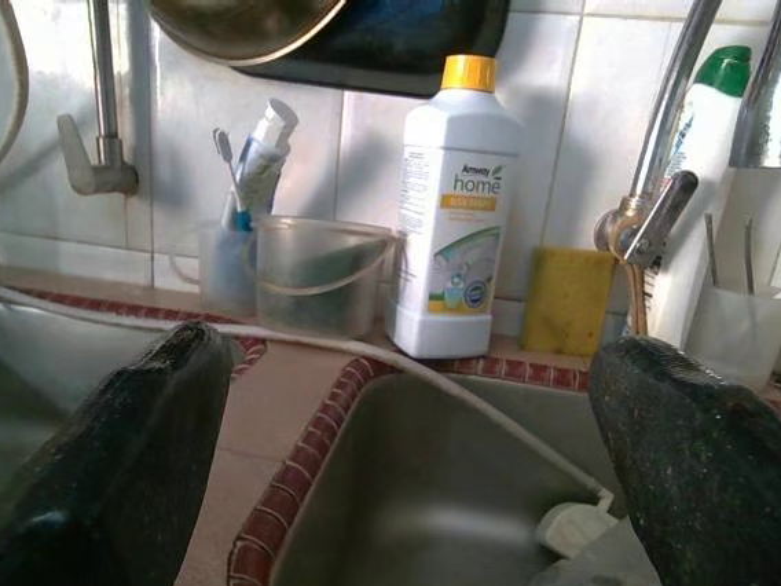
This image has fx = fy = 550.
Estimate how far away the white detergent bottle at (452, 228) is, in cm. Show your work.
Physical size ≈ 22.7 cm
Edges: (440, 356), (470, 55)
Size in the image = √((470 − 440)² + (356 − 55)²) = 302 px
Depth = focal length × physical size ÷ size in the image = 550 × 22.7 ÷ 302 = 41.3 cm
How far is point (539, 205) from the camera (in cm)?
49.0
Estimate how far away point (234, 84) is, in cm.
51.2
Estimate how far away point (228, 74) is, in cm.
51.0
